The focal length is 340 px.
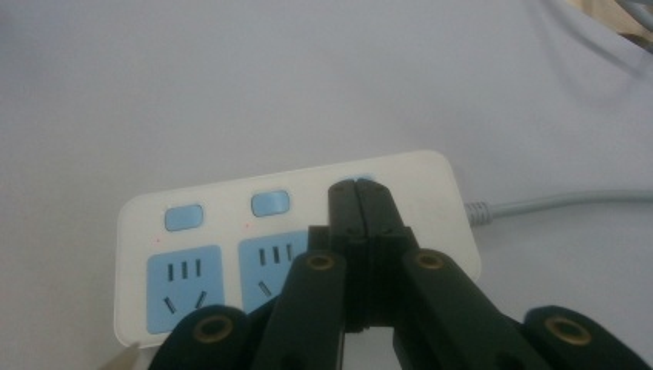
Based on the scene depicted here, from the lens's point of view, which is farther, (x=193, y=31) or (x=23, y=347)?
(x=193, y=31)

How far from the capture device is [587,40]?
23.3cm

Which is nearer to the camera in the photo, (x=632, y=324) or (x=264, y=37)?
(x=632, y=324)

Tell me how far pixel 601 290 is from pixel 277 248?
0.563ft

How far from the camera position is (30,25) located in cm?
23.8

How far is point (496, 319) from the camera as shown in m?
0.06

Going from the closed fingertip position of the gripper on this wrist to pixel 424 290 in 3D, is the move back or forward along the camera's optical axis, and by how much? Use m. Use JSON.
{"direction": "back", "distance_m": 0.049}

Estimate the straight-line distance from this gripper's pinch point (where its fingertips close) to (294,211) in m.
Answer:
0.06

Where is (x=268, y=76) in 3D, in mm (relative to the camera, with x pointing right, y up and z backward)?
(-38, 72, -224)

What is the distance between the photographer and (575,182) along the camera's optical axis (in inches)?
7.79

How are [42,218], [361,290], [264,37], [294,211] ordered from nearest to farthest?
[361,290]
[294,211]
[42,218]
[264,37]

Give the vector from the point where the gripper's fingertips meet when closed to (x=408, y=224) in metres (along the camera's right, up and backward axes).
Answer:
(0.030, -0.012, -0.046)

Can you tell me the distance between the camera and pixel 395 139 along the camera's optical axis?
0.21 meters

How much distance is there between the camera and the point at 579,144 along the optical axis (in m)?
0.21

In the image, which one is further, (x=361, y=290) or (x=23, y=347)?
(x=23, y=347)

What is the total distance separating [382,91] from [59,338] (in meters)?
0.23

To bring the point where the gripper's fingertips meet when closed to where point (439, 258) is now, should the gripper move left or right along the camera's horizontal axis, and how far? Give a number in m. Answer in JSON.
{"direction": "right", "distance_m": 0.017}

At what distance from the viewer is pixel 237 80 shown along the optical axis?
222 mm

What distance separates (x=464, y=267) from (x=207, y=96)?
18.3 cm

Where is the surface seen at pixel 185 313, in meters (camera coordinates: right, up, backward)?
(-0.061, -0.056, -0.145)

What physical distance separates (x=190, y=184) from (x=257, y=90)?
0.07 m

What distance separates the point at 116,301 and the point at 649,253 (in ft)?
0.90

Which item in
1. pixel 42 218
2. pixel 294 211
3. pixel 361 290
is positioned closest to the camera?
pixel 361 290

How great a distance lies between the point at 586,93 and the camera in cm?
21.9

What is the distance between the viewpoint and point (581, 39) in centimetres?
23.4

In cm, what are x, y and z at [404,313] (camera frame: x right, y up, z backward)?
(1.7, -2.8, -7.3)

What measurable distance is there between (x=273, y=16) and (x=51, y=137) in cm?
16.6
